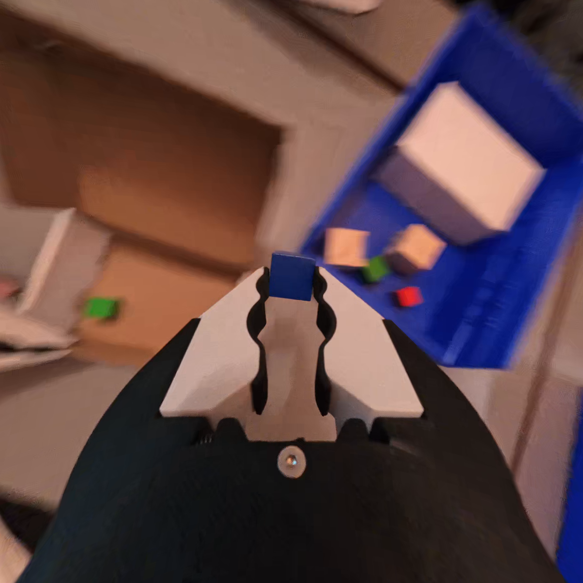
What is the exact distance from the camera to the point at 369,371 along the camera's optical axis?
7.3cm

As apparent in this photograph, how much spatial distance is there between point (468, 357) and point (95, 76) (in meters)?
0.37

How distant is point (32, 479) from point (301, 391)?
259mm

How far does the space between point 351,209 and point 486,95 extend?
0.20 meters

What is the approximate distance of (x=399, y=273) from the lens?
313mm

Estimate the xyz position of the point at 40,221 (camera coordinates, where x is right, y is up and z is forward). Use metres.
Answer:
(-0.247, 0.069, 0.241)

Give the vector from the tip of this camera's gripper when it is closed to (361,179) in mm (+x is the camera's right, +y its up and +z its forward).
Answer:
(89, 129, 159)

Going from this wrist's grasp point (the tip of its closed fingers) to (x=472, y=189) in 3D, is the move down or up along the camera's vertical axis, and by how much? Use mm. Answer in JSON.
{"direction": "up", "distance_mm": 101}

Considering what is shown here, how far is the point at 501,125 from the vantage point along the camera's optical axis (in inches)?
11.74

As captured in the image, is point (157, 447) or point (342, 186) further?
point (342, 186)

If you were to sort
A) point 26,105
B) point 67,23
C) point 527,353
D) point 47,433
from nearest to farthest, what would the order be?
point 26,105
point 47,433
point 67,23
point 527,353

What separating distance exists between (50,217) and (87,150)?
12.2 cm

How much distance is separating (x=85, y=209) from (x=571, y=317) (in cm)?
62.7

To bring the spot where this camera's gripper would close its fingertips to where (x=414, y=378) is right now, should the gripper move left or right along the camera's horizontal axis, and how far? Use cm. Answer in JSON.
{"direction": "right", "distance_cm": 3.6}

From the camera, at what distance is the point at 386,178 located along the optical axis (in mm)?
305

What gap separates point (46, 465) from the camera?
0.23 meters

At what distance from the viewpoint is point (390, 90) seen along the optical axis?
33.3cm

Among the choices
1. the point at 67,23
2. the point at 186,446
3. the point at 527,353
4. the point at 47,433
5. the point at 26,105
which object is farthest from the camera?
the point at 527,353

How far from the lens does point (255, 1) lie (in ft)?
0.99

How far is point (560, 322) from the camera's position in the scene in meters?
0.37

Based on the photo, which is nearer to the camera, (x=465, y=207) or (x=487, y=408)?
(x=465, y=207)

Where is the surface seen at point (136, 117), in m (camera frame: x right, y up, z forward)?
(-0.101, 0.113, 0.160)

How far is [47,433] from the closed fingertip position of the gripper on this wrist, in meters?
0.28

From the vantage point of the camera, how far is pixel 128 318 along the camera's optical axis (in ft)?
0.82

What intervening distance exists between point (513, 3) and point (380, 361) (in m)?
2.15

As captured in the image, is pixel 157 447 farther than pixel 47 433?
No

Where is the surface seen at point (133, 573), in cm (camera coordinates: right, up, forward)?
(-2.4, -4.3, 3.7)
